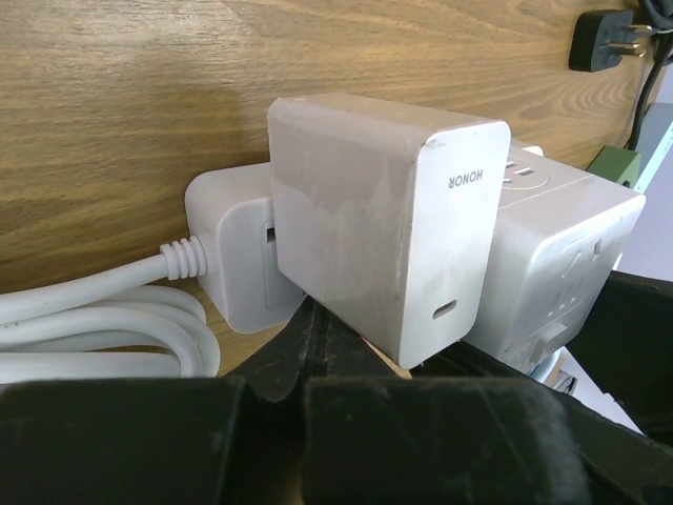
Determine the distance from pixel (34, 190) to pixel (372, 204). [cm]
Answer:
About 9.4 centimeters
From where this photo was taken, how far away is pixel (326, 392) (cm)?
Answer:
About 3.4 centimeters
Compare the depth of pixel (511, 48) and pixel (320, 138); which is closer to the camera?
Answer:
Pixel (320, 138)
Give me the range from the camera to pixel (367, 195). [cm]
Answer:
About 8.4 centimeters
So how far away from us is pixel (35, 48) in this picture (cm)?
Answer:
About 10.0 centimeters
